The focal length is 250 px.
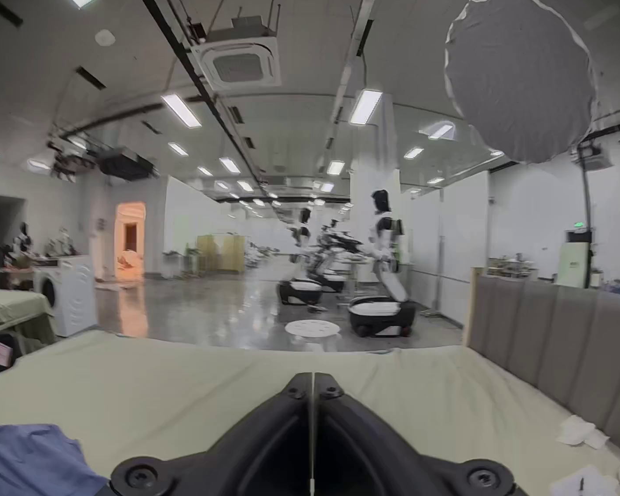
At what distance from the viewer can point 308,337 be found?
4.131 ft

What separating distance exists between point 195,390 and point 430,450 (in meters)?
0.673

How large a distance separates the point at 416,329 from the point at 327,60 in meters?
5.658

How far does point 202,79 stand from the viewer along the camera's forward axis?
345.6 centimetres

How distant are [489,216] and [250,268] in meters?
6.747

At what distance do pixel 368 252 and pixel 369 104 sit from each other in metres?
2.947

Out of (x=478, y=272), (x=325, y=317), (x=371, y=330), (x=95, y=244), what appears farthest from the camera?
(x=95, y=244)

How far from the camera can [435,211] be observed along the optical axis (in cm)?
326.7

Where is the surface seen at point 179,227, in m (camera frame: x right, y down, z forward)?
(-4.033, -0.682, 7.077)

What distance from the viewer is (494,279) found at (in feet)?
2.769

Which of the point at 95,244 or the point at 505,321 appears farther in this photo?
the point at 95,244

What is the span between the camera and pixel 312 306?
3.583m

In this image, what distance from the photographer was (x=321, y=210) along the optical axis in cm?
850.1

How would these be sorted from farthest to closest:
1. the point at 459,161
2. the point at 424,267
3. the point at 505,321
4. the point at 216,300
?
the point at 459,161
the point at 216,300
the point at 424,267
the point at 505,321

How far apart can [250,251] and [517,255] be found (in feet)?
29.884

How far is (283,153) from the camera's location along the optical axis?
28.606 ft

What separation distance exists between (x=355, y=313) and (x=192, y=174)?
26.837ft

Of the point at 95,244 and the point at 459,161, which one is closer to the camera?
the point at 95,244

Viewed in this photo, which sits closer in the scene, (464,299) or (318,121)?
(464,299)

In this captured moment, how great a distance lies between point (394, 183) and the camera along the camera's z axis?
3654mm

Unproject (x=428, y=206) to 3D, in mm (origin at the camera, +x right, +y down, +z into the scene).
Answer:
(1788, -654, 3507)

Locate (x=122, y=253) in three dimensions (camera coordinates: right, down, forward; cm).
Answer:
(-592.3, 2.3, 644.4)

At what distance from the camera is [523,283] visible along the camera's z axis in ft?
2.191
